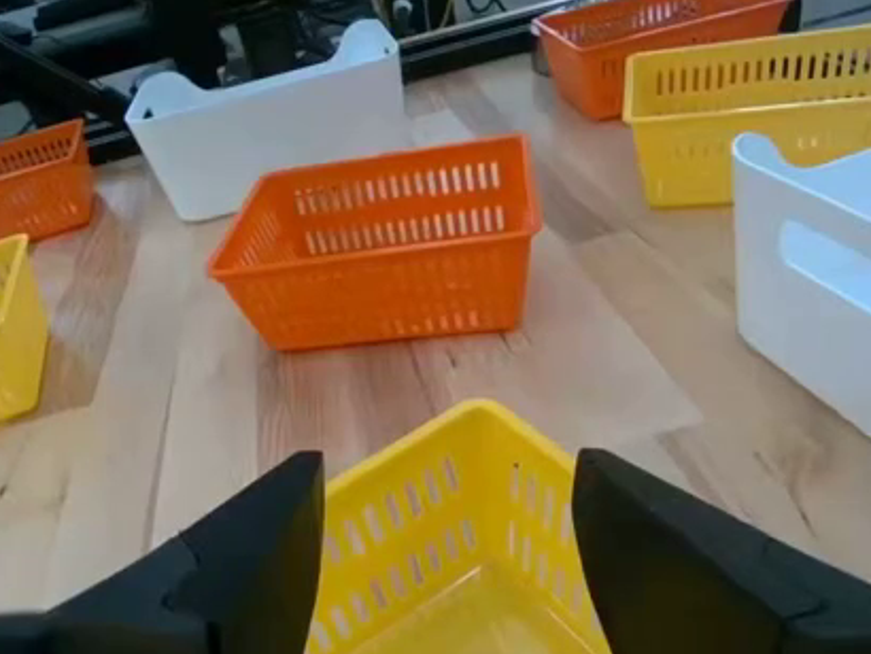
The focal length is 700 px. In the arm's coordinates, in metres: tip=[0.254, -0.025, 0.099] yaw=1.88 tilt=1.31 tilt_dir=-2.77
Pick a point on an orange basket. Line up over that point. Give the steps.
Orange basket: at (370, 253)
Where the gripper would land: below the picture
Error right in the picture ≈ -0.030 m
Error up in the picture ≈ 0.196 m
Picture right, in the arm's axes = (cos(yaw), sin(yaw)) = (cos(1.88), sin(1.88)) = (-0.304, 0.953)
Picture up, in the arm's axes = (-sin(yaw), cos(yaw)) = (-0.953, -0.304)
Move = error right × picture right + error up × picture up = -0.030 × (-0.304, 0.953) + 0.196 × (-0.953, -0.304) = (-0.178, -0.088) m
New position = tip + move = (0.254, -0.025) + (-0.178, -0.088) = (0.076, -0.113) m
Distance to move = √((-0.178)² + (-0.088)²) = 0.199 m
Already lined up (within 0.02 m)? 0.199 ≥ 0.02, so no
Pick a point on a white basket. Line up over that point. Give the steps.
White basket: at (315, 115)
Where the gripper would land: below the picture
Error right in the picture ≈ -0.072 m
Error up in the picture ≈ 0.410 m
Picture right, in the arm's axes = (cos(yaw), sin(yaw)) = (cos(1.88), sin(1.88)) = (-0.304, 0.953)
Picture up, in the arm's axes = (-sin(yaw), cos(yaw)) = (-0.953, -0.304)
Move = error right × picture right + error up × picture up = -0.072 × (-0.304, 0.953) + 0.410 × (-0.953, -0.304) = (-0.369, -0.193) m
New position = tip + move = (0.254, -0.025) + (-0.369, -0.193) = (-0.115, -0.218) m
Distance to move = √((-0.369)² + (-0.193)²) = 0.416 m
Already lined up (within 0.02 m)? 0.416 ≥ 0.02, so no
